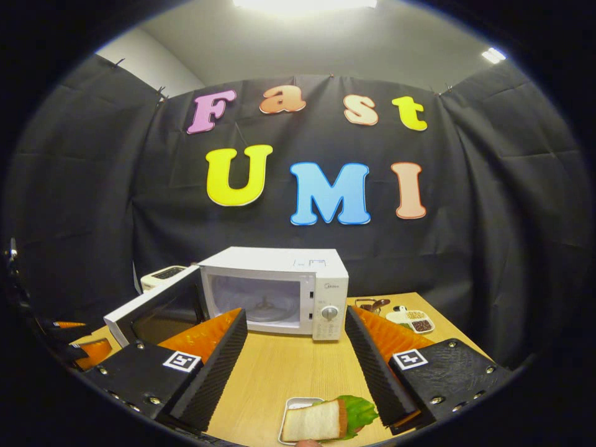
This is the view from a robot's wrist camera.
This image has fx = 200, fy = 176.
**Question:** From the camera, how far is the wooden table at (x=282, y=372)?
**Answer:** 13.2 inches

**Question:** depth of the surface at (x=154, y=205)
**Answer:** 33.4 inches

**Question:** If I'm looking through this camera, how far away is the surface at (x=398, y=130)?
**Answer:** 32.5 inches

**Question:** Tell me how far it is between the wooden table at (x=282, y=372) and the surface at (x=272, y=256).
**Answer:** 16.0 inches

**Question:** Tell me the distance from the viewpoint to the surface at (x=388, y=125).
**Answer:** 32.7 inches

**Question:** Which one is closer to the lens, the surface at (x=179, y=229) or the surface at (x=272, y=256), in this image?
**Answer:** the surface at (x=272, y=256)

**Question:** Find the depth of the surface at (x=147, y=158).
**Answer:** 33.4 inches

